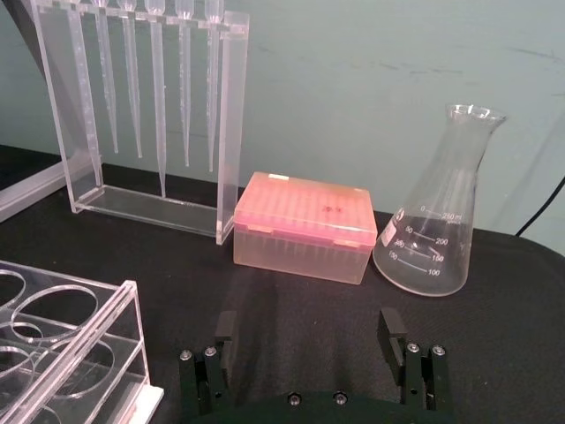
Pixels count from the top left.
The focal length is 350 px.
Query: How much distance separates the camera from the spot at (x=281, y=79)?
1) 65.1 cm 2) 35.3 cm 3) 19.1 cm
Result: 1) 65.1 cm
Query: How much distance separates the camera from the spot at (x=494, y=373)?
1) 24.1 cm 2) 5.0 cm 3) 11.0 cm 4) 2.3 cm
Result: 1) 24.1 cm
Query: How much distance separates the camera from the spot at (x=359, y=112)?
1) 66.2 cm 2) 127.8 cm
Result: 1) 66.2 cm
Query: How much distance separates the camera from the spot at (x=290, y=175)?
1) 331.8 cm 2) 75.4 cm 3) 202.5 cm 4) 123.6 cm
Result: 2) 75.4 cm
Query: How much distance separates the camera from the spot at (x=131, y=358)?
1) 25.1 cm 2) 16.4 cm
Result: 2) 16.4 cm
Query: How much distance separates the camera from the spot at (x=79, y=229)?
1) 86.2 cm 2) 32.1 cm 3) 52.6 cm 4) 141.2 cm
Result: 2) 32.1 cm
